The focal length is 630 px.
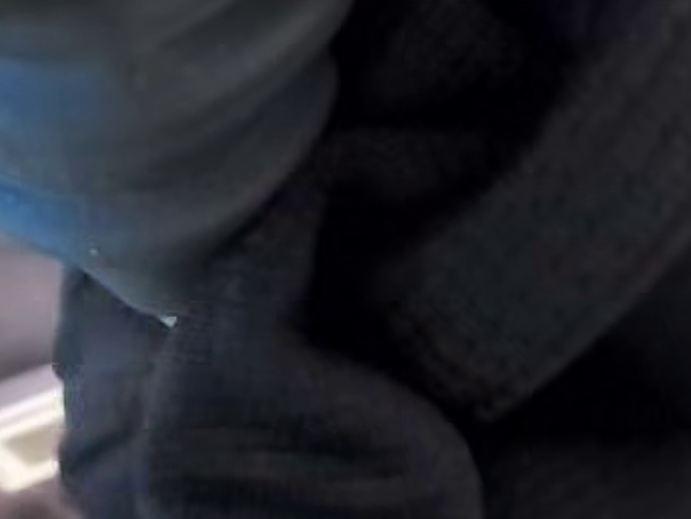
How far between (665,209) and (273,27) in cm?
4.0

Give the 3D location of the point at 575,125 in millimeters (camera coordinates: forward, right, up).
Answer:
(58, 21, 12)

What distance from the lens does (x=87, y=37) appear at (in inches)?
2.16

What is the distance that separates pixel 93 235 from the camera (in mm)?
67

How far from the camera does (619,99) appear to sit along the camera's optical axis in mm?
58

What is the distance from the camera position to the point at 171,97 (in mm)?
57

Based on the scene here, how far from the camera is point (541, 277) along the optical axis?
5.9 cm

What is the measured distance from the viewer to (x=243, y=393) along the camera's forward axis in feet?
0.194

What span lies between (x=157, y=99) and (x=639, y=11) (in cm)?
4.4

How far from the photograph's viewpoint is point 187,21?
0.184ft

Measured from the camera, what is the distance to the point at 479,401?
0.060 m

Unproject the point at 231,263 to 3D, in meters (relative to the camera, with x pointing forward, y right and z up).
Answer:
(0.063, -0.011, 0.000)

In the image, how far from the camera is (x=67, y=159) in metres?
0.062

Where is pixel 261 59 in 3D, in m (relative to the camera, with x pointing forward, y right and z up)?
(0.060, -0.008, 0.018)
